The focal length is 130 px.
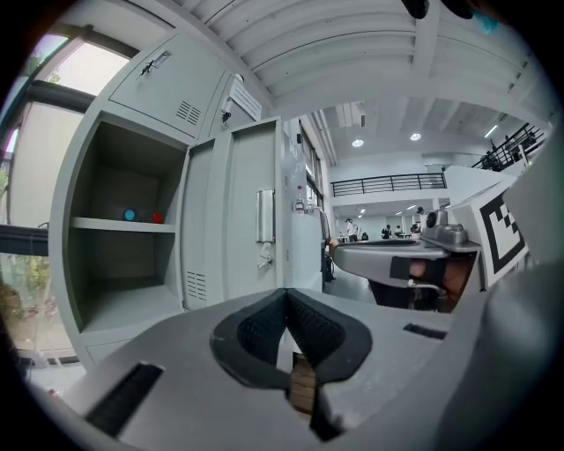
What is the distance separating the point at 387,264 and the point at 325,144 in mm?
6302

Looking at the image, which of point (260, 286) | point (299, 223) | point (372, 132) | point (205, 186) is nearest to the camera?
point (260, 286)

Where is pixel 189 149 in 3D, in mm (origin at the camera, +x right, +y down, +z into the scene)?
(-244, -196, 277)

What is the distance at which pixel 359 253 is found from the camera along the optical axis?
10.7 centimetres

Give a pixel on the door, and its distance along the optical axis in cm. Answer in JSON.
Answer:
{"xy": [242, 212], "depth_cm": 23.1}

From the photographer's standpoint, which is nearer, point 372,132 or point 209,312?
point 209,312

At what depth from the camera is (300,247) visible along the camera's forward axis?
841mm

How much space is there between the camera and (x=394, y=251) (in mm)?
86

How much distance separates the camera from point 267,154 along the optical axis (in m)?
0.231

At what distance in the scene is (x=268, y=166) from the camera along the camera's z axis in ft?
0.747

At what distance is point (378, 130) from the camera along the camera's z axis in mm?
3973

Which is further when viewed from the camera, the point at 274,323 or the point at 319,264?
the point at 319,264

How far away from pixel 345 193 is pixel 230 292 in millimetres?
6343

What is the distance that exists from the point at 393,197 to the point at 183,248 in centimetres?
666.6

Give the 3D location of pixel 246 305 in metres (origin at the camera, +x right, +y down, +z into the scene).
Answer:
(-0.023, 0.051, 0.074)

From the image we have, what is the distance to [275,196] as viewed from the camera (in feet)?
0.704

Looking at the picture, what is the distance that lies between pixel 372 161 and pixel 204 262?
7190 millimetres

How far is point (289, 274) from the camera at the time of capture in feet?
2.520
